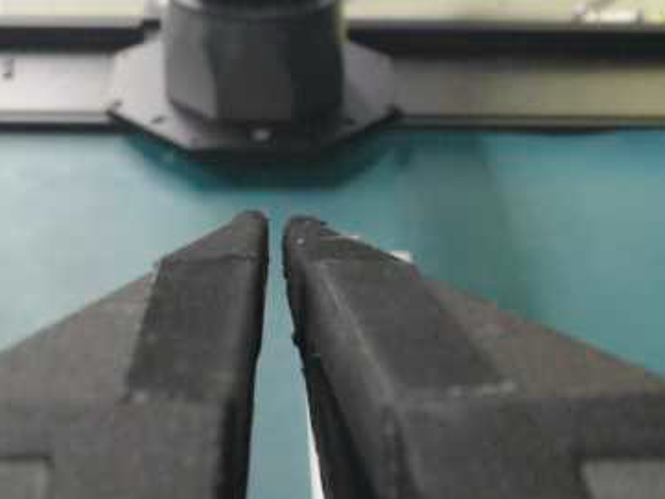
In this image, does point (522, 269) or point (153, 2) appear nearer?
point (522, 269)

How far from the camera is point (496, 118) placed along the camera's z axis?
853 millimetres

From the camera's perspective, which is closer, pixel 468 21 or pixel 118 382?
pixel 118 382

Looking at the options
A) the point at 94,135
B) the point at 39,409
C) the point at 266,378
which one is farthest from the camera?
the point at 94,135

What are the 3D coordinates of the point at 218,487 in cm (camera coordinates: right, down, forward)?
(-0.8, 1.8, 8.8)

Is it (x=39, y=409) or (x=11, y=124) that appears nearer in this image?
(x=39, y=409)

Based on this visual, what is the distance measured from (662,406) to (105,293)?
673 mm

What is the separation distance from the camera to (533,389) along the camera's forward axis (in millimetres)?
96

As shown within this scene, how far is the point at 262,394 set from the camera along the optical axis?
660 mm

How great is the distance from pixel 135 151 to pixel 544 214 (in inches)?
10.81

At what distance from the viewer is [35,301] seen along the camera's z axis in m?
0.66

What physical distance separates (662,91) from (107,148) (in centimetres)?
41.5

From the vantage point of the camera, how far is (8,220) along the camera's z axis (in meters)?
0.73

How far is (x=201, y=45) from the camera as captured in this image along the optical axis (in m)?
0.78

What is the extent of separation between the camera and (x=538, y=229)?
736mm

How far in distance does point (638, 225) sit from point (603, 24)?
0.28 m

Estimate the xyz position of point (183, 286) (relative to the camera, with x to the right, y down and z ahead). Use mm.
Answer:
(-15, 4, 122)

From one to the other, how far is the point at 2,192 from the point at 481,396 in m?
0.70

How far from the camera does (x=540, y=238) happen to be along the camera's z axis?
72.8 cm

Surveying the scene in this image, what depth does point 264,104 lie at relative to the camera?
78.4cm

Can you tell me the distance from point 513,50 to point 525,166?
0.19 metres

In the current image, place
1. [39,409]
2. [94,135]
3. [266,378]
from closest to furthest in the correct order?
[39,409] → [266,378] → [94,135]

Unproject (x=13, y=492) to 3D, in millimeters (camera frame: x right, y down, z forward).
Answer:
(-21, 16, 78)
